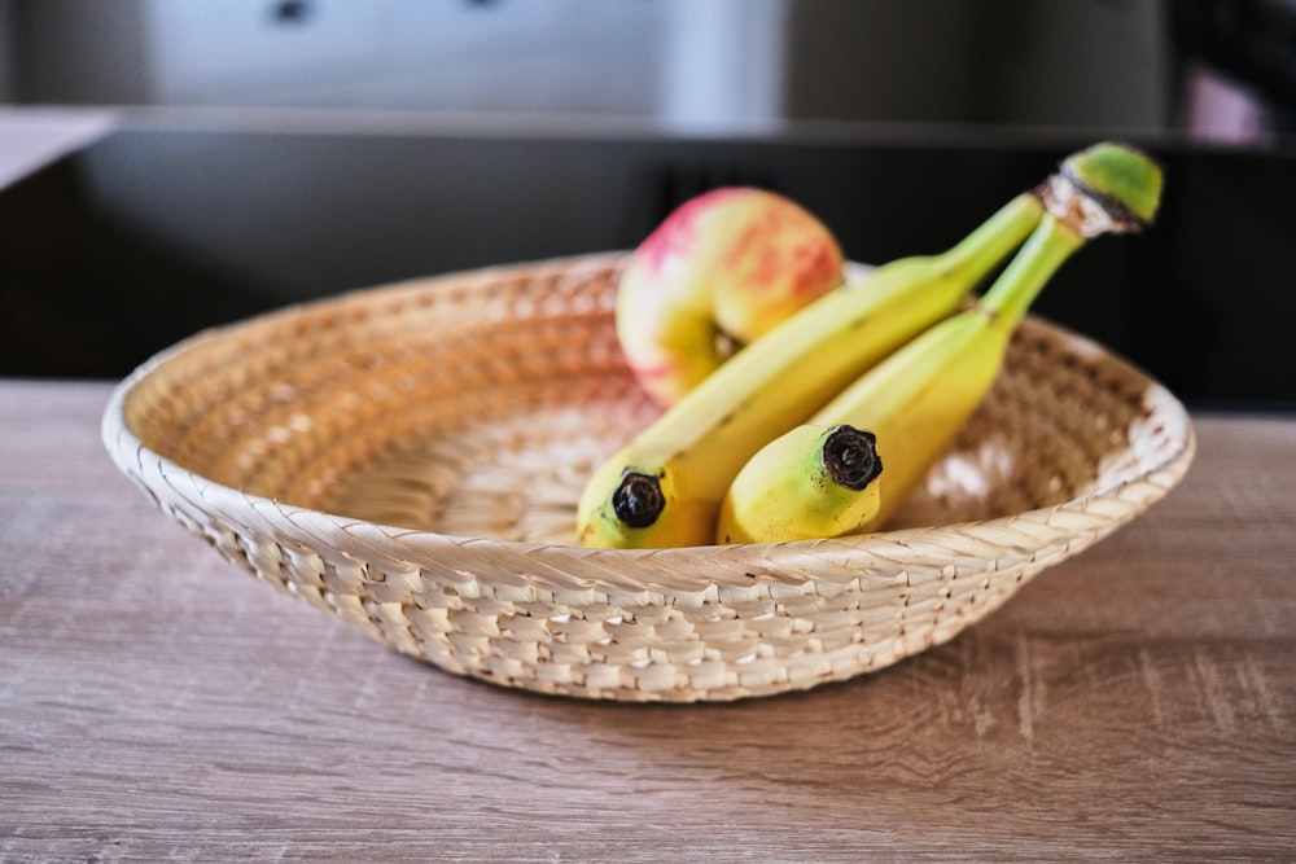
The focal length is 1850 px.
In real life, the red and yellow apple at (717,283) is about 0.07 m long.
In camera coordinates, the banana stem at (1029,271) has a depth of 0.53 m.
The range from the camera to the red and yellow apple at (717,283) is 0.57 m.
